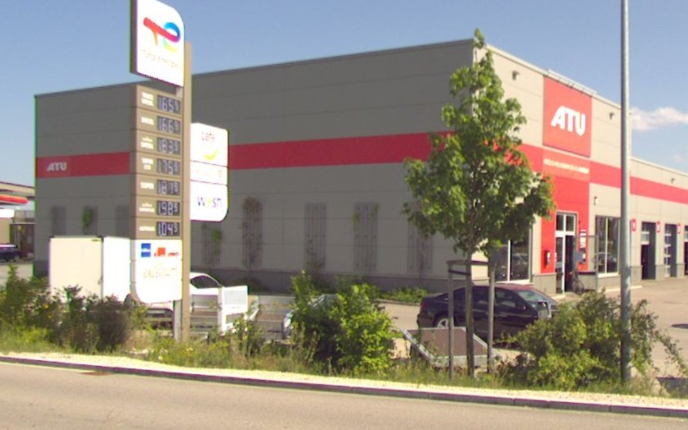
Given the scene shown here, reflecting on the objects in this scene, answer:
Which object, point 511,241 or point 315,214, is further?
point 315,214

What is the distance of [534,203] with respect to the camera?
12136 millimetres

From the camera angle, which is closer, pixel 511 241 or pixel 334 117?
pixel 511 241

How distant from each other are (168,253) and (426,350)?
17.4 feet

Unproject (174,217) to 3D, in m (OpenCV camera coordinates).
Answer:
(-3.11, 0.06, 15.73)

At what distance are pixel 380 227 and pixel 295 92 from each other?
6.67 m

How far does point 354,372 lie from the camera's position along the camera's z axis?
1258cm

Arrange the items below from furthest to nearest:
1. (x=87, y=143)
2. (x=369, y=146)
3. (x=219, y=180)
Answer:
(x=87, y=143) → (x=369, y=146) → (x=219, y=180)

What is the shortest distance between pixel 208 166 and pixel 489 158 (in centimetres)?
671

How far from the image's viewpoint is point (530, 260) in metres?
32.2

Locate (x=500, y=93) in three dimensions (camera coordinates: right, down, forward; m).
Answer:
(2.43, -1.83, 12.53)

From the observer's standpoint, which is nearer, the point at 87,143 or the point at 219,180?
the point at 219,180

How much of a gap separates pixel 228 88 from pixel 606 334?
26.8 meters

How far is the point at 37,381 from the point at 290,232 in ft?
70.0

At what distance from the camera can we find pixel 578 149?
3607cm

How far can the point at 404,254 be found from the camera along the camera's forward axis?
97.1 ft

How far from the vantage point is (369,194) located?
30.7 m

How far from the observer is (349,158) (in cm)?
3127

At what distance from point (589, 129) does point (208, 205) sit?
2490cm

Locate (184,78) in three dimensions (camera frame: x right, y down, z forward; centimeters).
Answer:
(-300, -253, 1622)

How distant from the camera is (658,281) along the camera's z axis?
49.7 metres

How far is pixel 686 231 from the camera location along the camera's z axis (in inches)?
2260

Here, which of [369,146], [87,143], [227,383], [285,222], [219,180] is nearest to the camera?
[227,383]
